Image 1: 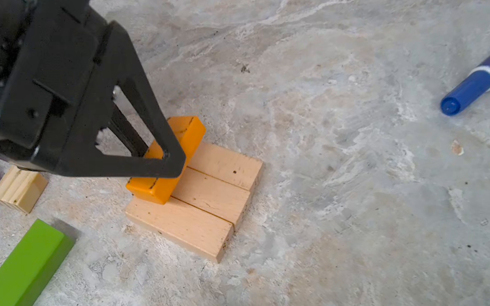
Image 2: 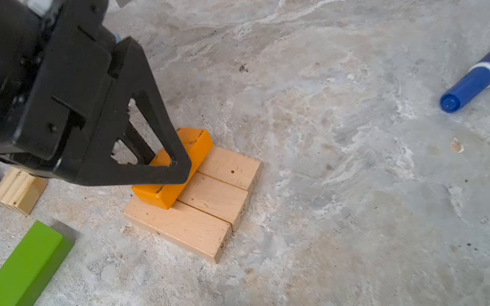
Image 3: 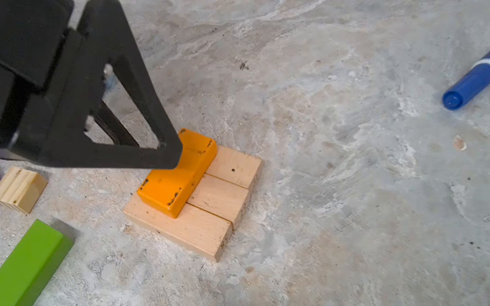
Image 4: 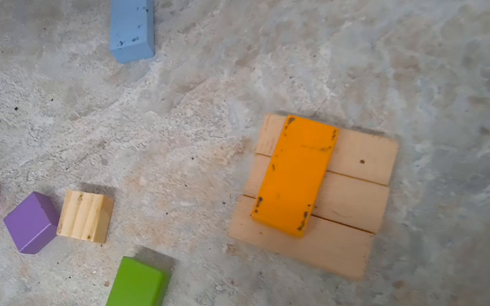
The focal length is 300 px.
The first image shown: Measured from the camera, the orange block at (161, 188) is 18.5 centimeters away.
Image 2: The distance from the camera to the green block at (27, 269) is 17.8 centimeters.
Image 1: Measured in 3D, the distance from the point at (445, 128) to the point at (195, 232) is 19.9 centimeters.
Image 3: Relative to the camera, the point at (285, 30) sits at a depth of 32.4 centimeters.
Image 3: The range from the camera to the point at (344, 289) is 18.2 centimeters.
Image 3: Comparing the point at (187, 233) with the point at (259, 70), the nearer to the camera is the point at (187, 233).
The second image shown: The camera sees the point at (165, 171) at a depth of 17.3 centimeters.
